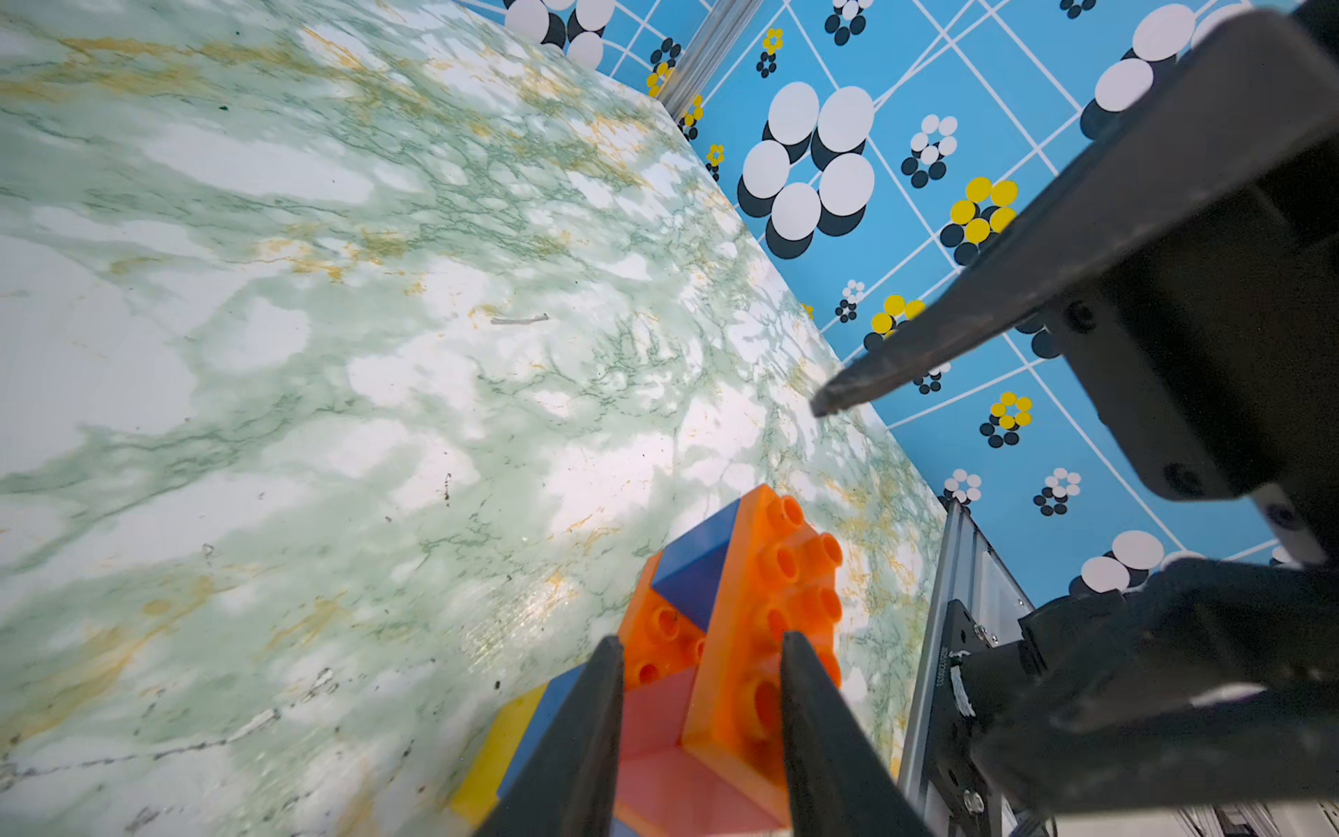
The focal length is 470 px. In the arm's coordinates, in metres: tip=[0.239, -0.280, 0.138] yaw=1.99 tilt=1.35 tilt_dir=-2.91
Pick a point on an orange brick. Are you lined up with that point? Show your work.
Orange brick: pixel (778, 579)
Where the gripper would land if lowered vertically: (691, 658)
Gap right in the picture ≈ 0.016 m
Gap up in the picture ≈ 0.016 m
Picture right, in the arm's axes = (cos(yaw), sin(yaw)) = (cos(1.99), sin(1.99)) = (-0.407, 0.913)
Picture up, in the arm's axes = (-sin(yaw), cos(yaw)) = (-0.913, -0.407)
Move = gap right * picture right + gap up * picture up = 0.016 * (-0.407, 0.913) + 0.016 * (-0.913, -0.407) = (-0.021, 0.008) m
Goal = tip + move = (0.239, -0.280) + (-0.021, 0.008) = (0.218, -0.272) m
Distance to move = sqrt((-0.021)^2 + 0.008^2) = 0.022 m
Lined up (within 0.02 m)? 0.022 >= 0.02, so no
